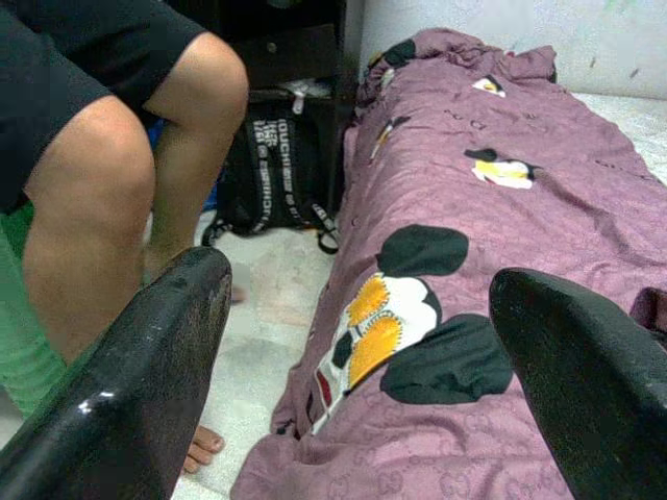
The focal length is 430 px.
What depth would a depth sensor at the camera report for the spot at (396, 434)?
It's about 26.8 centimeters away.
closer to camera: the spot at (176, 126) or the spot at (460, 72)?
The spot at (176, 126), by the look of it.
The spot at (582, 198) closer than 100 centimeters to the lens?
yes
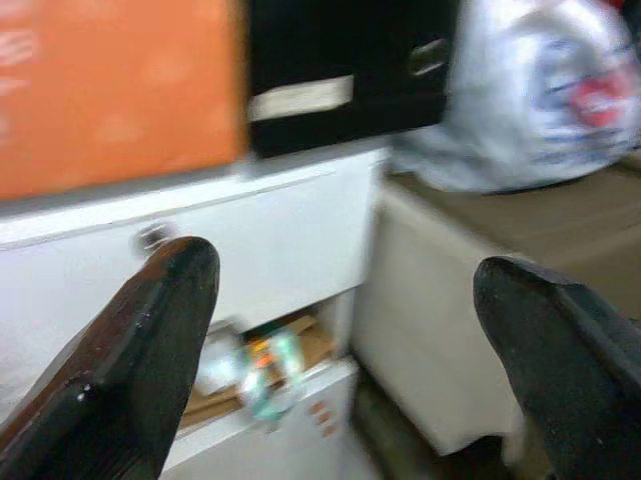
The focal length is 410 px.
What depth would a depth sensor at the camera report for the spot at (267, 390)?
It's about 48.3 centimeters away.
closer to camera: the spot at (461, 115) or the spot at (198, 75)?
The spot at (198, 75), by the look of it.
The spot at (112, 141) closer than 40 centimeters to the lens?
yes
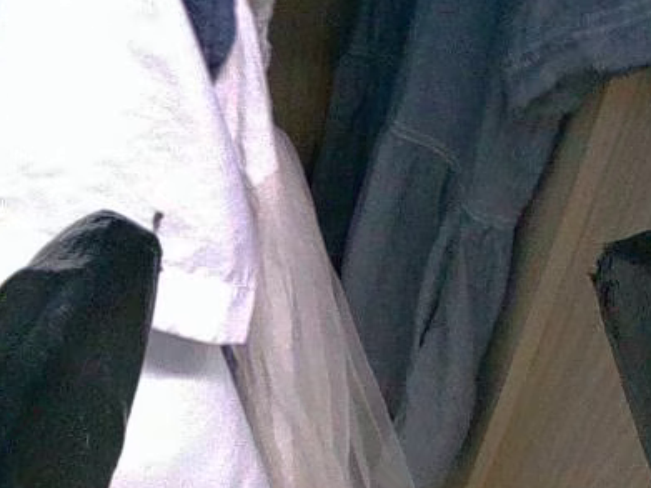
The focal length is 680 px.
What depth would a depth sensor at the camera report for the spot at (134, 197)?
It's about 17.3 centimeters away.
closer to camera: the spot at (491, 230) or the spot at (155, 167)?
The spot at (155, 167), by the look of it.
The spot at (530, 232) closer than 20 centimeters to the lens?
no
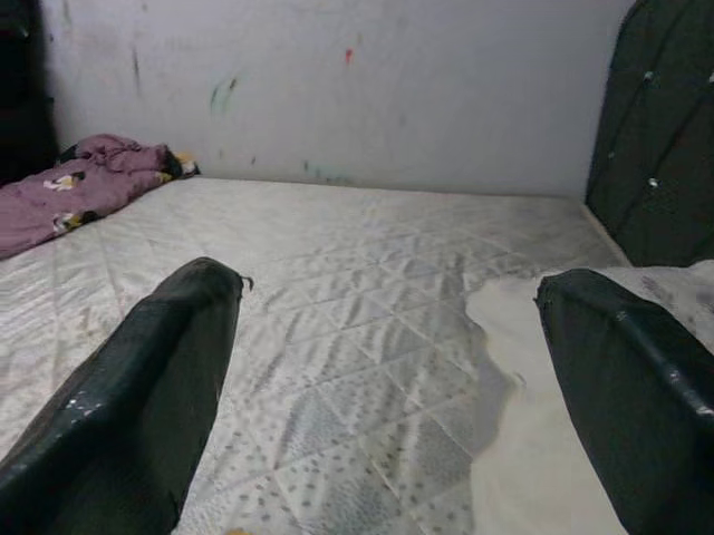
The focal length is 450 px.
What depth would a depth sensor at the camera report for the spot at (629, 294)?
It's about 8.1 centimeters away.
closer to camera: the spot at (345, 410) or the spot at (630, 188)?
The spot at (345, 410), by the look of it.
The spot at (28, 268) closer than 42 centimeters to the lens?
no
